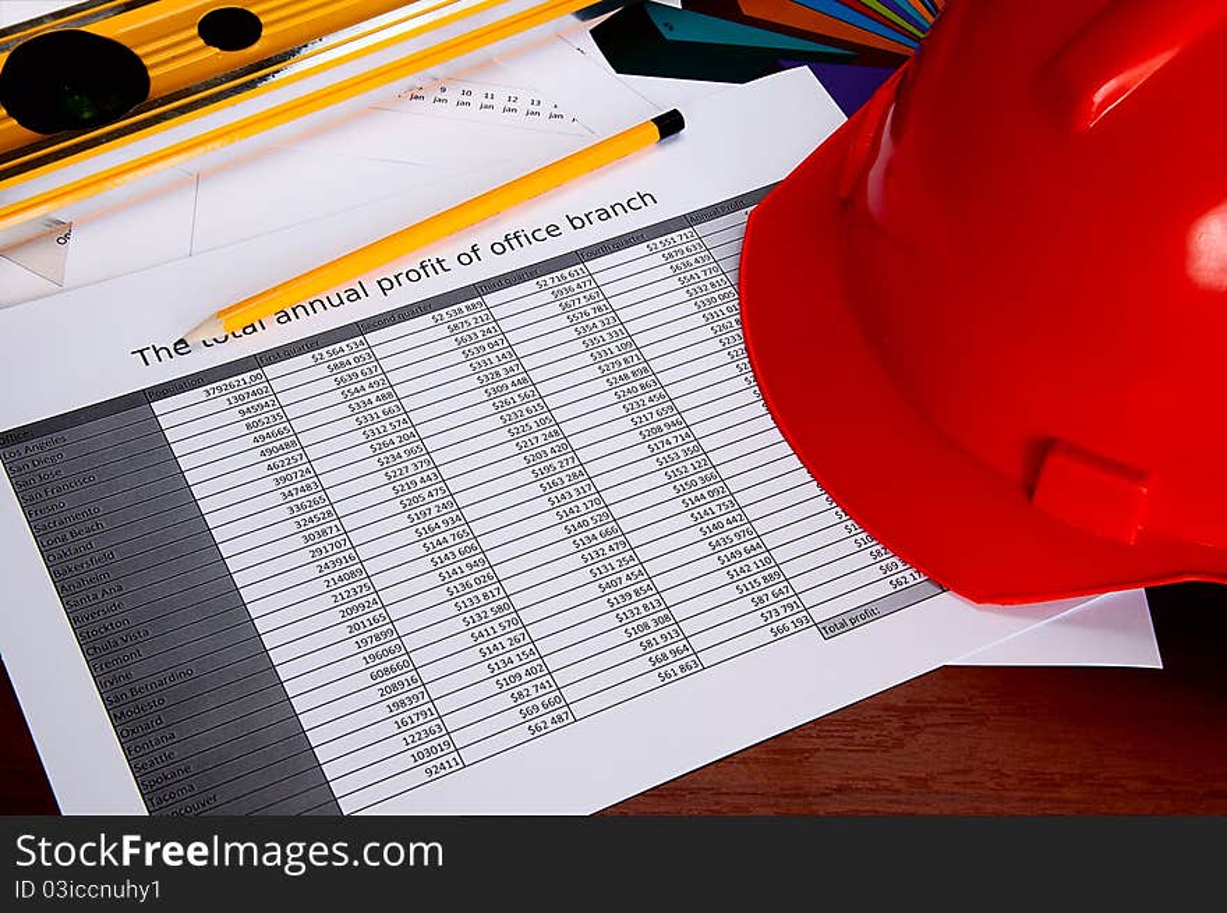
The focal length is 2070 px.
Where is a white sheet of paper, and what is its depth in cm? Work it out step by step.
Location: (1082, 637)
Opposite edges: (957, 662), (1152, 626)
Span in the image = √((1152 - 957)² + (662 - 626)²) = 198 px
Real span ≈ 5.8 cm
Distance = focal length × real span / span in the image = 2070 × 5.8 / 198 = 60.6 cm
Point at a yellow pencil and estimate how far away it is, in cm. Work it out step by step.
Location: (439, 227)
Opposite edges: (184, 336), (682, 119)
Span in the image = √((682 - 184)² + (336 - 119)²) = 543 px
Real span ≈ 17.5 cm
Distance = focal length × real span / span in the image = 2070 × 17.5 / 543 = 66.7 cm
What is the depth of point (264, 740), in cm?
57.1
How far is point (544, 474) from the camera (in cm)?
62.3
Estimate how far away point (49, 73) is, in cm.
68.7
